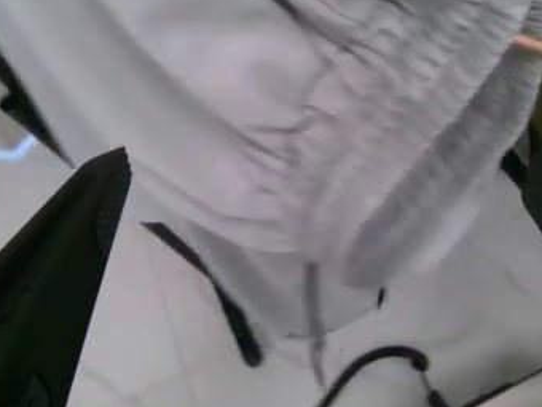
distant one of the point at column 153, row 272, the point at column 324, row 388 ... point at column 153, row 272
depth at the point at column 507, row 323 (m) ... 1.057
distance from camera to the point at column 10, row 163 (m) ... 1.502
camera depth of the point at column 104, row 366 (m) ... 1.203
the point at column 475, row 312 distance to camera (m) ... 1.078
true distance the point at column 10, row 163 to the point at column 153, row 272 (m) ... 0.592
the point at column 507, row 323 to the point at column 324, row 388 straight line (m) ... 0.401
